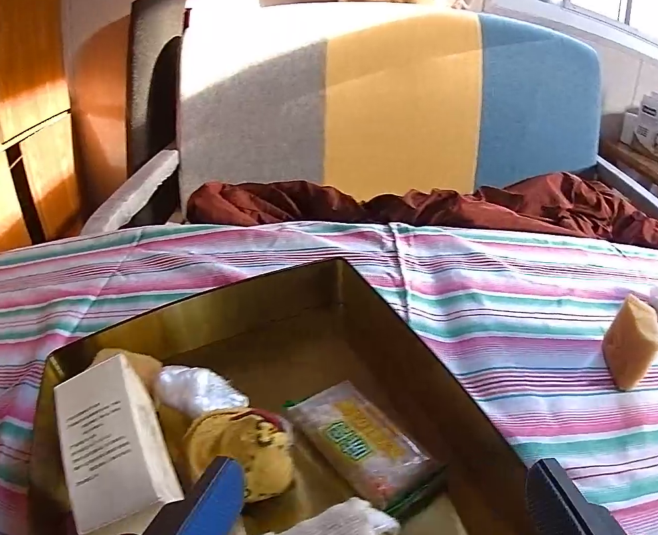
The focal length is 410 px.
Input: Distance to the cracker packet @ x=362, y=446 exceeds distance to the white box @ x=110, y=446 by how much?
A) 59 mm B) 117 mm C) 235 mm
Output: A) 59 mm
Input: What's the z-distance of the yellow plush toy @ x=244, y=446 from the camera?
A) 327 mm B) 196 mm
Output: B) 196 mm
Input: how far is it the spot at pixel x=546, y=50 to the gold tin tray @ x=439, y=368
A) 4864 mm B) 1057 mm C) 2267 mm D) 492 mm
Output: B) 1057 mm
Input: Measure the straight-line distance from the cracker packet @ x=362, y=446 to the yellow plush toy @ x=244, y=446.
A) 35 mm B) 165 mm C) 16 mm D) 75 mm
Output: D) 75 mm
Input: Please tell me the depth of the gold tin tray @ x=439, y=368 as seen from the camera.
A) 381 mm B) 588 mm C) 160 mm D) 247 mm
Output: D) 247 mm
Input: What's nearer the camera in this picture, the spot at pixel x=82, y=321 or the sponge @ x=632, y=341?
A) the spot at pixel x=82, y=321 B) the sponge @ x=632, y=341
Output: B) the sponge @ x=632, y=341
Input: distance camera the spot at pixel x=455, y=253
A) 221 mm B) 105 mm C) 466 mm D) 981 mm
Output: C) 466 mm
